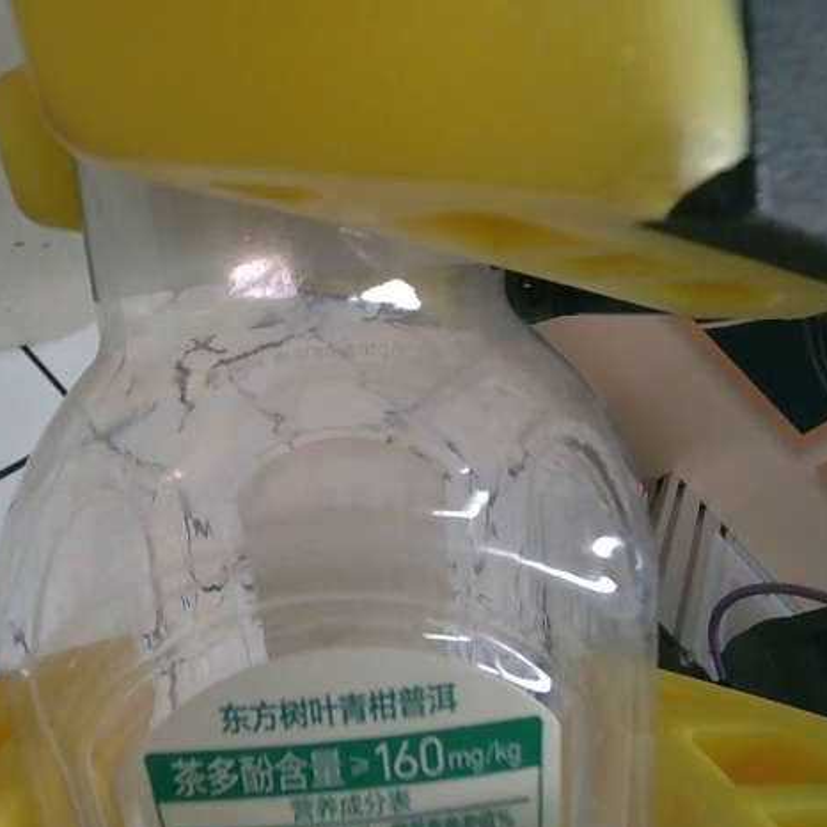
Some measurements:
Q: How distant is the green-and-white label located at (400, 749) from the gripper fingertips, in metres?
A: approximately 0.040 m
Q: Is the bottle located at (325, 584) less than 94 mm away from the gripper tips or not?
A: yes
